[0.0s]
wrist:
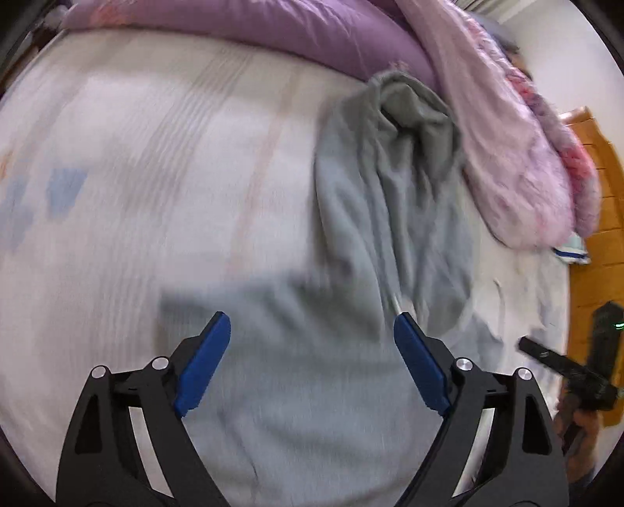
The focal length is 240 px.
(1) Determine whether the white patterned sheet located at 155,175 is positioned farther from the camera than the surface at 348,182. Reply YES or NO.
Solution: NO
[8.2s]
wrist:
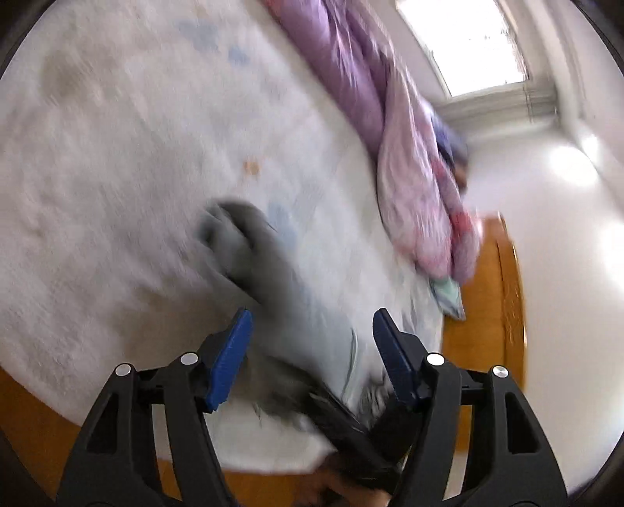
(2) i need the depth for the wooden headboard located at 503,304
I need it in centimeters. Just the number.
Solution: 119.6
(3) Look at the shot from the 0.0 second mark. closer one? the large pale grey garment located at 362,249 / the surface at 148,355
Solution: surface at 148,355
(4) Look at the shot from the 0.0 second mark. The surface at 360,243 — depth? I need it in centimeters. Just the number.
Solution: 21.8
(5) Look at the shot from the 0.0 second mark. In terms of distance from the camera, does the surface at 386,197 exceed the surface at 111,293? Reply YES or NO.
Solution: YES
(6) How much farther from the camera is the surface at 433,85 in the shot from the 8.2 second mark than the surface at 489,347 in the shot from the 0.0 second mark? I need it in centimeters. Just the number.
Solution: 183.8
